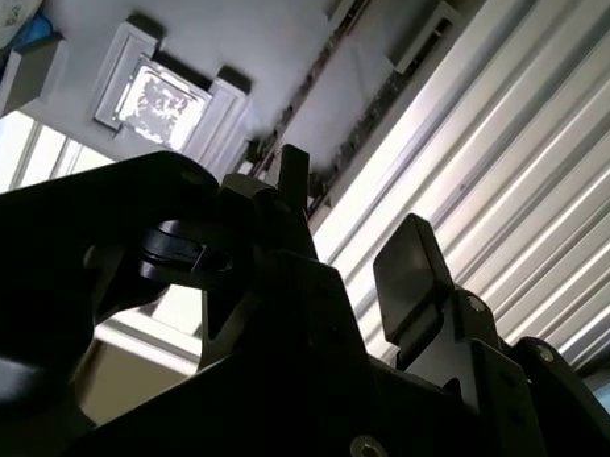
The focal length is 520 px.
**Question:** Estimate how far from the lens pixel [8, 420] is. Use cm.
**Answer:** 6.3 centimetres

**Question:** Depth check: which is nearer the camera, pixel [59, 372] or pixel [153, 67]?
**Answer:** pixel [59, 372]

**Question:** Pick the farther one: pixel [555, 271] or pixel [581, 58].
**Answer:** pixel [555, 271]

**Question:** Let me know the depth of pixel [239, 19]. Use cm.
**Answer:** 24.4 centimetres

